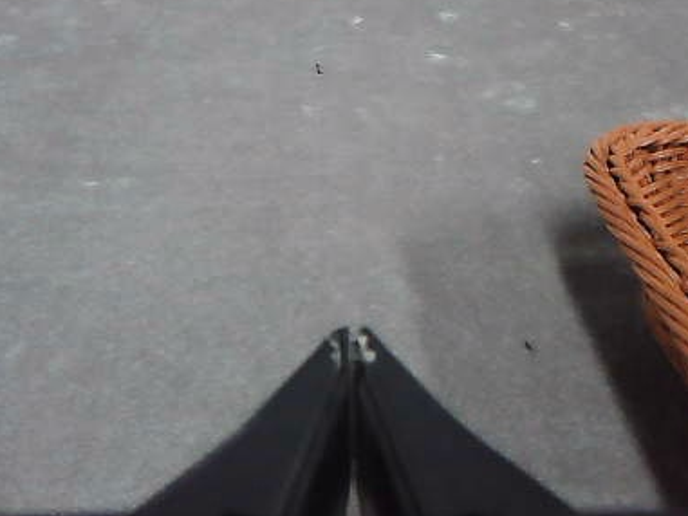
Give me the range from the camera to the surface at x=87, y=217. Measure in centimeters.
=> About 37.8 centimeters
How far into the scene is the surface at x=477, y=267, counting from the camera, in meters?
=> About 0.343 meters
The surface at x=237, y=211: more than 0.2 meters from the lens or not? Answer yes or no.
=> Yes
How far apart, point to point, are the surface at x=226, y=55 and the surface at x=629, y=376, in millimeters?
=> About 336 millimeters
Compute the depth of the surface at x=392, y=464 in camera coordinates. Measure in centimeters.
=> About 9.0 centimeters
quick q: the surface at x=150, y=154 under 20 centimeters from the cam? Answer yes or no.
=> No
